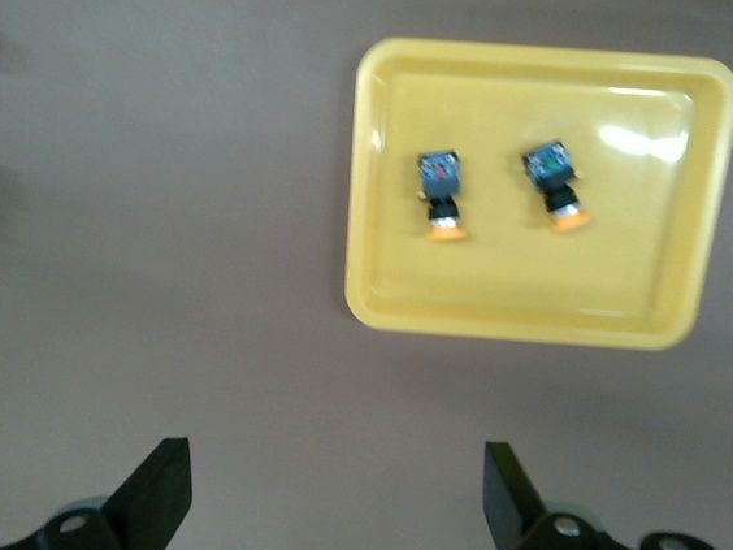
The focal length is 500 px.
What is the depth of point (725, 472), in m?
0.532
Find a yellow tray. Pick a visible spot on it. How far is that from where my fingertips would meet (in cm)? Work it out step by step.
Where the fingertips would meet: pixel (341, 453), depth ~ 16.4 cm
Yellow tray: pixel (645, 124), depth ~ 46.6 cm
Forward = object depth - fingertip depth = 46.6 - 16.4 = 30.2 cm
Right of the fingertips ~ 26.3 cm
Down from the fingertips ~ -19.6 cm
Straight-line distance = sqrt(forward**2 + right**2 + down**2) = sqrt(30.2**2 + 26.3**2 + (-19.6)**2) = 44.6 cm
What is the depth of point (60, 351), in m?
0.539
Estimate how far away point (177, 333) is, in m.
0.529
